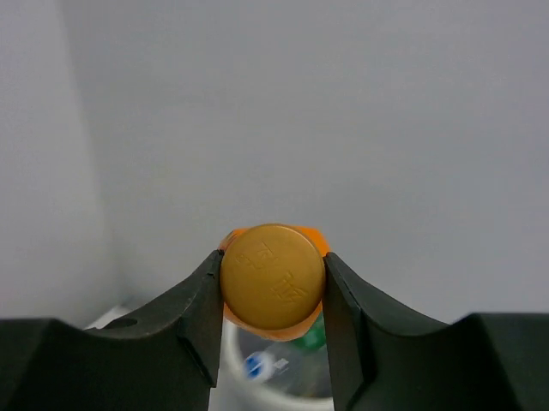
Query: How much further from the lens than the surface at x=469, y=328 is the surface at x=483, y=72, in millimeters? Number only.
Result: 369
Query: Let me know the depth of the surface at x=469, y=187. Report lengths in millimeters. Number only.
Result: 461
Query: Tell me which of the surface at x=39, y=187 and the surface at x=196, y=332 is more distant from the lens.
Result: surface at x=39, y=187
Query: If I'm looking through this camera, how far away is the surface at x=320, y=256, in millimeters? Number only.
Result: 130
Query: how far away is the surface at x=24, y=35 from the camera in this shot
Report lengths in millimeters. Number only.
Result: 656
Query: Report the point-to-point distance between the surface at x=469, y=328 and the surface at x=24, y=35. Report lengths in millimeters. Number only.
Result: 885
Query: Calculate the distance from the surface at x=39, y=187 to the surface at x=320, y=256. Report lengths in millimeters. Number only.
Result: 846
